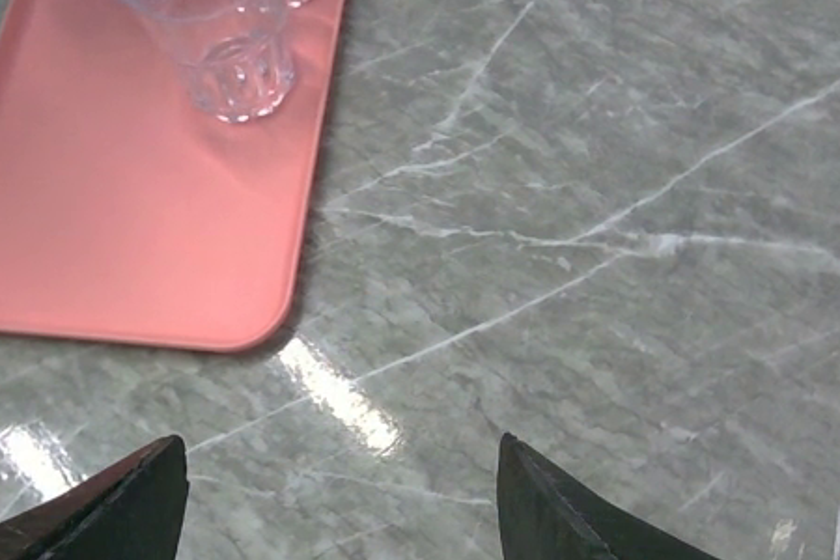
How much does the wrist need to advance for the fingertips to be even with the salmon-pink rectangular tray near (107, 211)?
Something like 261 millimetres.
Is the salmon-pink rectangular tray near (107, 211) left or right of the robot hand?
Left!
